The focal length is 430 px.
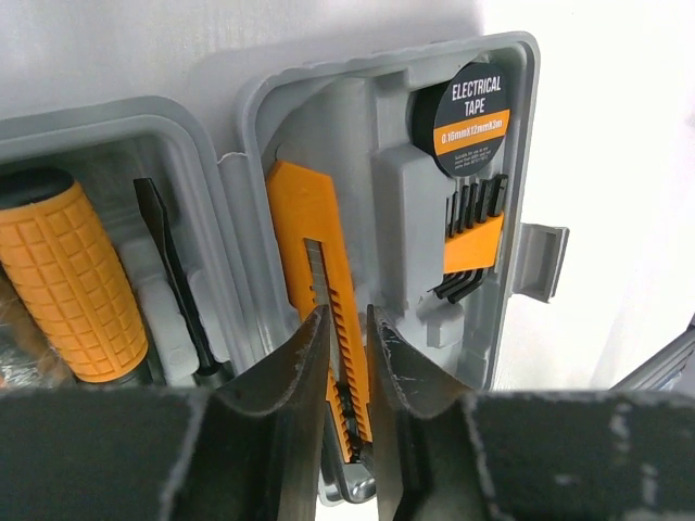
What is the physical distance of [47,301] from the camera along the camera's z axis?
98mm

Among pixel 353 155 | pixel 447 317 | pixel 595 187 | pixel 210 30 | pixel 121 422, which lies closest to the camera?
pixel 121 422

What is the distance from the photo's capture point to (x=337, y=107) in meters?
0.14

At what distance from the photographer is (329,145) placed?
0.472ft

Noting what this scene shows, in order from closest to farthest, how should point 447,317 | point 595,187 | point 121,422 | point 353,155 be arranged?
point 121,422 < point 353,155 < point 447,317 < point 595,187

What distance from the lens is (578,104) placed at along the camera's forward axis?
21.7 cm

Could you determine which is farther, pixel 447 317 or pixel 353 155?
pixel 447 317

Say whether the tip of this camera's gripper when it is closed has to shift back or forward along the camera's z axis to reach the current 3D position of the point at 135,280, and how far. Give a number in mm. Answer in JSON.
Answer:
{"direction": "back", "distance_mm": 32}

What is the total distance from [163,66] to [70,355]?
0.08 metres

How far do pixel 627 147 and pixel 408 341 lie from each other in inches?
8.15

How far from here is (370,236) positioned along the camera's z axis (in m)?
0.17

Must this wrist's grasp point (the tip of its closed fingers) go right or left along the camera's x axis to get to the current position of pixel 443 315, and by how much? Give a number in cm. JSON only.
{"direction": "right", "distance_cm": 5.4}

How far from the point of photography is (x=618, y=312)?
15.52 inches

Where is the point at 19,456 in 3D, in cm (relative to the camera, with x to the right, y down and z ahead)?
(-2.2, 1.4, 2.9)

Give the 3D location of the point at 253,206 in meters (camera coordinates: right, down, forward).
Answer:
(-0.024, -0.016, 0.119)

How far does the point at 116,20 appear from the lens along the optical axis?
0.10m

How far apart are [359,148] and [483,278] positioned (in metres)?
0.10

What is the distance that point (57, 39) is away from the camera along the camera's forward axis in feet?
0.32

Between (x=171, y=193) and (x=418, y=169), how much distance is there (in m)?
0.09

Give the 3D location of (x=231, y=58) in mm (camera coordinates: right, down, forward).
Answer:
(-30, -58, 119)

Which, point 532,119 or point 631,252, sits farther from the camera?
point 631,252

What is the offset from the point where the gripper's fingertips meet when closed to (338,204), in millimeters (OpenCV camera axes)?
(2, -39, 4)

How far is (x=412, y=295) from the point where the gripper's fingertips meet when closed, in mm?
47

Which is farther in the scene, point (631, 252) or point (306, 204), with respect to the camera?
point (631, 252)

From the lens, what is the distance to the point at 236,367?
0.14m

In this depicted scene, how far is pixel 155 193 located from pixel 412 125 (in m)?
0.10

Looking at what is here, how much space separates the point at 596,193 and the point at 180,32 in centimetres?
26.7
